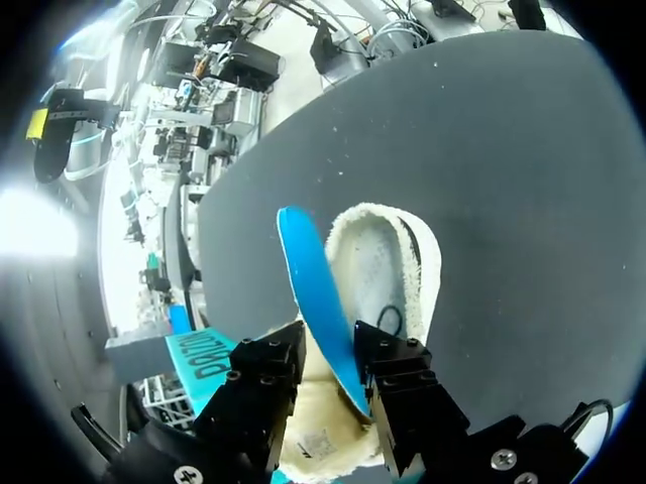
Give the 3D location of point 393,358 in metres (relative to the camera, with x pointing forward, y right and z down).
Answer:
(0.075, 0.026, 0.044)

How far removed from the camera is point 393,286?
0.132m

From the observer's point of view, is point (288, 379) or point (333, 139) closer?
point (288, 379)

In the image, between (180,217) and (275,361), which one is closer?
(275,361)

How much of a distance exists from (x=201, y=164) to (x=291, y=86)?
1818 mm

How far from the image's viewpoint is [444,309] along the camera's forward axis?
0.140 metres

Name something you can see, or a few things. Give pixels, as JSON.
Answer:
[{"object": "blue insole", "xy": [308, 277]}]

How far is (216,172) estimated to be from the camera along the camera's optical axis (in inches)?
93.00

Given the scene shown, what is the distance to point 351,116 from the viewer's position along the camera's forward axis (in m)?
0.184

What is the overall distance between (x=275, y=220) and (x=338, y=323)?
0.205 metres

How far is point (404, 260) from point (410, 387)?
68mm

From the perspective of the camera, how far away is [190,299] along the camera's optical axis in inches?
41.17

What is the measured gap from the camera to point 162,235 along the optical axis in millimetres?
2039

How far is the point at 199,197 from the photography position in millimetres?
1115

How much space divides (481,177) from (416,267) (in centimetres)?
8.4

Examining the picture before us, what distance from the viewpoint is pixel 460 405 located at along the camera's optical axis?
12.2 cm

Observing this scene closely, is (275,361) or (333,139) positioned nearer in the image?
(275,361)

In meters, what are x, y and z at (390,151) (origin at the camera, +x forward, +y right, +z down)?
(0.162, 0.051, -0.081)
